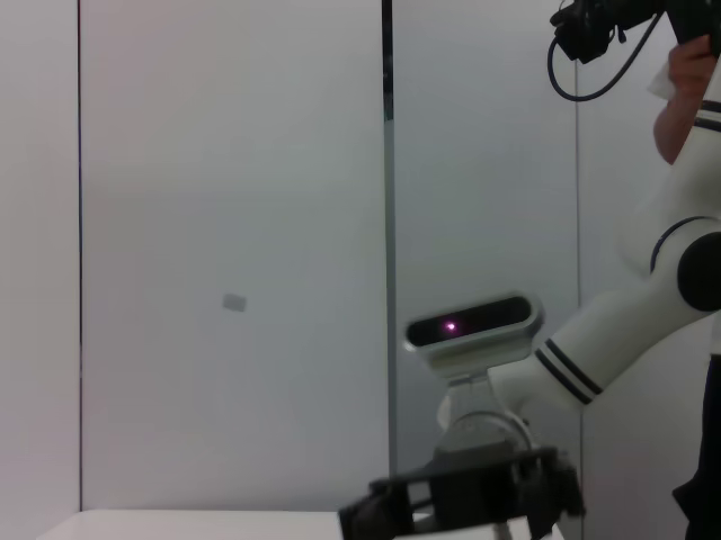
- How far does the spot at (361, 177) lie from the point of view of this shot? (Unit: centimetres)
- About 87.9 cm
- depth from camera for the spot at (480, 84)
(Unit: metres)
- About 1.434 m
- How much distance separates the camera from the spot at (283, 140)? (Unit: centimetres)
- About 88.0 cm
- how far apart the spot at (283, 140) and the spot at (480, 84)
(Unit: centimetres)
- About 69.4 cm
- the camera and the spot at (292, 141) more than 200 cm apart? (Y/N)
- N
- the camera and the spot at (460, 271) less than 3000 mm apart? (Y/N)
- Y
